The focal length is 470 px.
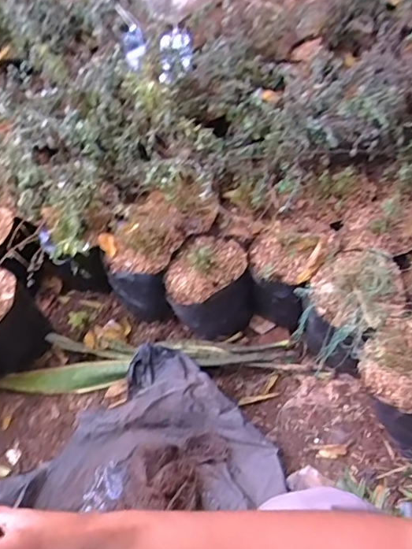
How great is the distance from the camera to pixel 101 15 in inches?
47.80

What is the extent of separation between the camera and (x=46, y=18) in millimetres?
1235

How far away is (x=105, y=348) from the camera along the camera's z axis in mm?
910

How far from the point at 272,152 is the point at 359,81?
221mm

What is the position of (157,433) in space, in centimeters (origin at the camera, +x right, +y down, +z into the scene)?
(-8.7, 28.3, 82.4)

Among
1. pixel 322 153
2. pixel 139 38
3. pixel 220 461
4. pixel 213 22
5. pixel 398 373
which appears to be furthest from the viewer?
pixel 139 38

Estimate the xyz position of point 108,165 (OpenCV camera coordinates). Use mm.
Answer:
(-198, -220, 957)

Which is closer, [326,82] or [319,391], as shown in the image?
[319,391]

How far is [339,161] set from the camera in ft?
2.904

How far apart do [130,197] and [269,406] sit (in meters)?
0.490

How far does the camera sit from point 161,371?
860 mm

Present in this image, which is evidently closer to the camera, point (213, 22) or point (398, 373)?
point (398, 373)

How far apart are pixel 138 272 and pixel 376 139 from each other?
49.7 centimetres

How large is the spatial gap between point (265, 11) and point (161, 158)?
0.876 m

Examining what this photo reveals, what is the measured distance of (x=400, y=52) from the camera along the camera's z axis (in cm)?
102.2

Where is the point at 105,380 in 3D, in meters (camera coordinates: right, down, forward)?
(-0.194, 0.206, 0.907)

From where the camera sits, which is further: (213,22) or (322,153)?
(213,22)

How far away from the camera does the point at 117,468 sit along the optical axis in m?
0.804

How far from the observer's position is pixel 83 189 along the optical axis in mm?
865

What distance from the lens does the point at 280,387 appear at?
0.845 m

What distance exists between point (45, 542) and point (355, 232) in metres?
0.697

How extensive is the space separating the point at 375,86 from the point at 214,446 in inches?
27.84

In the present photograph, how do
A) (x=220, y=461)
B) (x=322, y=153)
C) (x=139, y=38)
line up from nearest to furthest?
(x=220, y=461) → (x=322, y=153) → (x=139, y=38)
